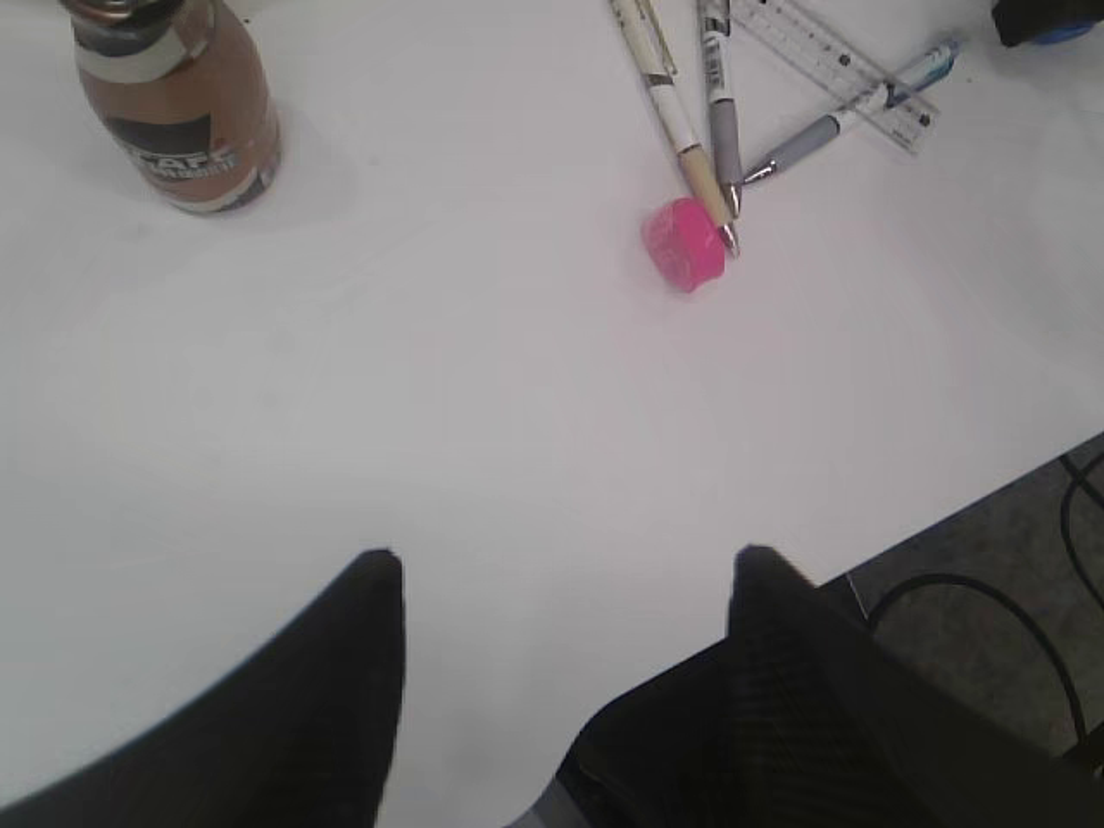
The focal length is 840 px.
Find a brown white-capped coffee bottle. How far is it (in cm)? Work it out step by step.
Position in the image: (175, 95)
Edges: (97, 117), (264, 75)
Size in the image = sqrt((264 - 97)^2 + (117 - 75)^2) = 172 px
Actual size: about 5.5 cm
Distance = focal length * actual size / size in the image = 840 * 5.5 / 172 = 26.9 cm
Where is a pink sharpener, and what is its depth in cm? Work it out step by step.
Position in the image: (687, 245)
Edges: (662, 207), (706, 280)
Size in the image = sqrt((706 - 662)^2 + (280 - 207)^2) = 85 px
Actual size: about 3.7 cm
Distance = focal length * actual size / size in the image = 840 * 3.7 / 85 = 36.6 cm
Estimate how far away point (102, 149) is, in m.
0.350
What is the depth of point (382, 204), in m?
0.371
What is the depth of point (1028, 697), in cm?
135.9
